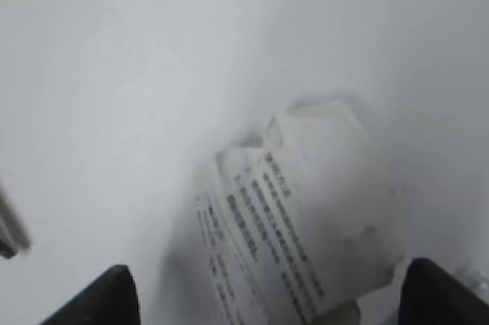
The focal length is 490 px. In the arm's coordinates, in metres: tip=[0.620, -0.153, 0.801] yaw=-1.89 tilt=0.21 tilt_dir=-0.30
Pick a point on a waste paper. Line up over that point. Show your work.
Waste paper: pixel (295, 248)
Spot straight below the gripper: (272, 302)
Error right in the picture ≈ 0.006 m
Error up in the picture ≈ 0.014 m
Picture right, in the arm's axes = (cos(yaw), sin(yaw)) = (cos(-1.89), sin(-1.89)) = (-0.314, -0.949)
Picture up, in the arm's axes = (-sin(yaw), cos(yaw)) = (0.949, -0.314)
Move = error right × picture right + error up × picture up = 0.006 × (-0.314, -0.949) + 0.014 × (0.949, -0.314) = (0.011, -0.010) m
Goal = tip + move = (0.620, -0.153) + (0.011, -0.010) = (0.631, -0.163) m
Distance to move = √(0.011² + (-0.010)²) = 0.015 m
Lined up before moving (within 0.02 m)? 0.015 < 0.02, so yes
